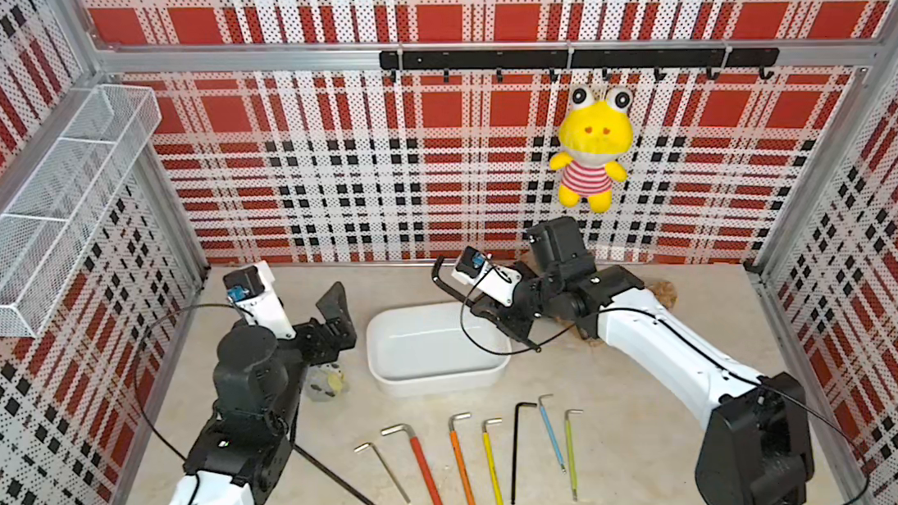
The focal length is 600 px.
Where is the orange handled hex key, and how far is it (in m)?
(464, 474), 0.942 m
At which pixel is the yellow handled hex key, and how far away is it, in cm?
(492, 464), 95.7 cm
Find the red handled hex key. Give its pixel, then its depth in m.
(421, 460), 0.962 m
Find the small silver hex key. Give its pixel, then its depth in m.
(366, 444), 0.977 m
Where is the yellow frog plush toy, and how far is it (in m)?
(594, 130), 0.930 m
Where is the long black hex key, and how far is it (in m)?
(296, 448), 0.976 m
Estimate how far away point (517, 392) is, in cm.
106.1
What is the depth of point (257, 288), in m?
0.653
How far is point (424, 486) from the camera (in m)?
0.940
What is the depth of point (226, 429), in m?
0.612
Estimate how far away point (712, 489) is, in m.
0.579
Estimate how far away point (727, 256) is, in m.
1.259
